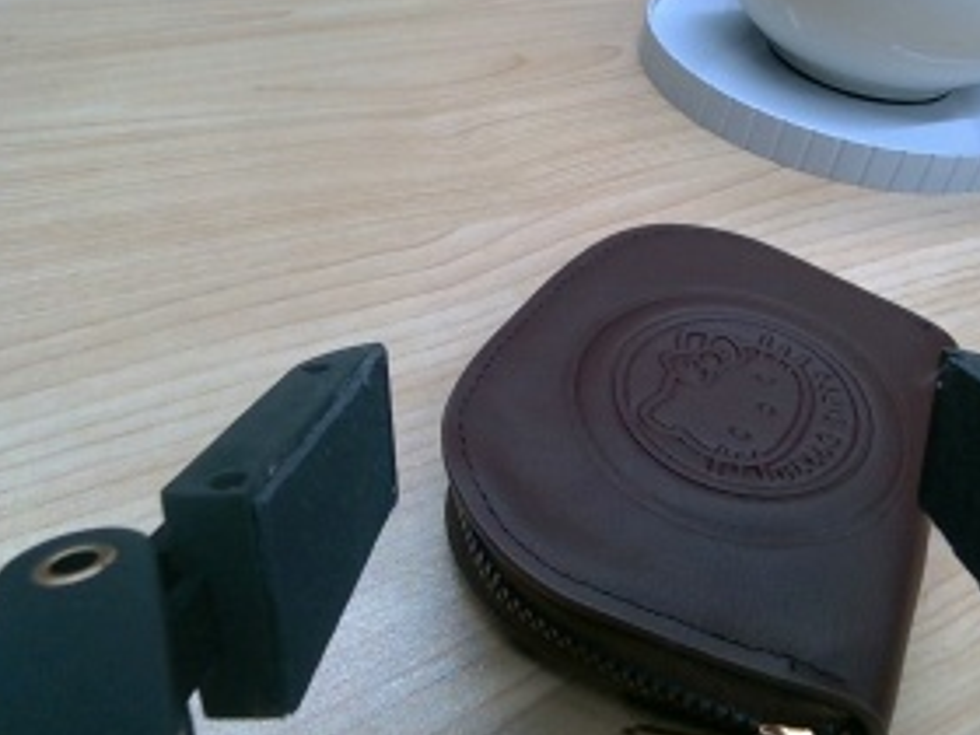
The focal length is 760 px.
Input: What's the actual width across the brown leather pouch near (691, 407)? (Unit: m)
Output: About 0.084 metres.
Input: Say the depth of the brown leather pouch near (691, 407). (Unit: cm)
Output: About 14.1 centimetres.
